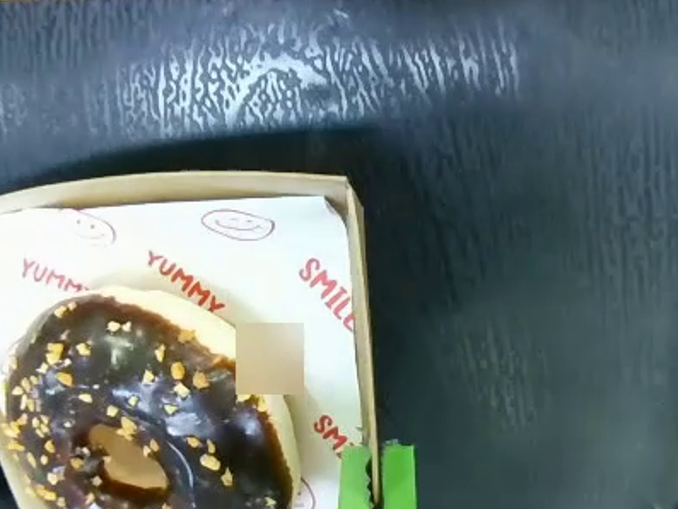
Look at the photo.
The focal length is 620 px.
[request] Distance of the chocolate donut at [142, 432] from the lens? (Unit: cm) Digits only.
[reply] 15.0
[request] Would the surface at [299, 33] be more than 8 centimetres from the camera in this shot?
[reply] yes
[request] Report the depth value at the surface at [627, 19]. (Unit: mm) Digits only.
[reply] 150
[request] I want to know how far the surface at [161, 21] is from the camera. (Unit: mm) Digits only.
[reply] 160
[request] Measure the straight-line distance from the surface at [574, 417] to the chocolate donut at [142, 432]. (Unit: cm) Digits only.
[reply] 13.7
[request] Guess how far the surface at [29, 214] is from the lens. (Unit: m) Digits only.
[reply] 0.153
